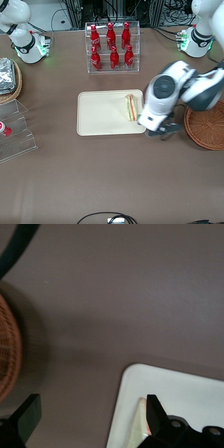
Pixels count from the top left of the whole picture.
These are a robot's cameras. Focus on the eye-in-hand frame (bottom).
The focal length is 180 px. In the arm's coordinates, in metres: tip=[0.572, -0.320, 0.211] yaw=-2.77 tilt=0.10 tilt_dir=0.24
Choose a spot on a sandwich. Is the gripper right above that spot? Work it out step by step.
Sandwich: at (137, 422)
Where the gripper would land: (111, 348)
Error right in the picture: about 0.053 m
Error up in the picture: about -0.160 m
Picture right, in the arm's axes = (cos(yaw), sin(yaw)) = (cos(-2.77), sin(-2.77)) = (-0.932, -0.363)
Picture up, in the arm's axes = (-sin(yaw), cos(yaw)) = (0.363, -0.932)
Move = error right * picture right + error up * picture up = 0.053 * (-0.932, -0.363) + (-0.160) * (0.363, -0.932) = (-0.107, 0.130) m
Target = tip + move = (0.572, -0.320) + (-0.107, 0.130) = (0.465, -0.190) m
Distance to move = sqrt((-0.107)^2 + 0.130^2) = 0.168 m
Lined up (within 0.02 m)? 0.168 >= 0.02, so no
